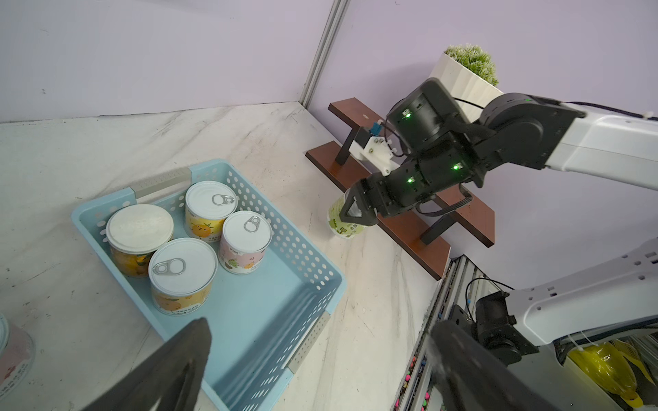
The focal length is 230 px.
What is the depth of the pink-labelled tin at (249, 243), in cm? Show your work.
Physical size ≈ 6.5 cm
Endpoints: (222, 237), (266, 247)
Apparent size = √((266 - 222)² + (247 - 237)²) = 45 px
Depth = focal length × physical size / apparent size = 230 × 6.5 / 45 = 33.2 cm
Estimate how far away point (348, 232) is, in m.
0.436
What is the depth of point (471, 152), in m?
0.284
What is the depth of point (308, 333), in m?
0.292
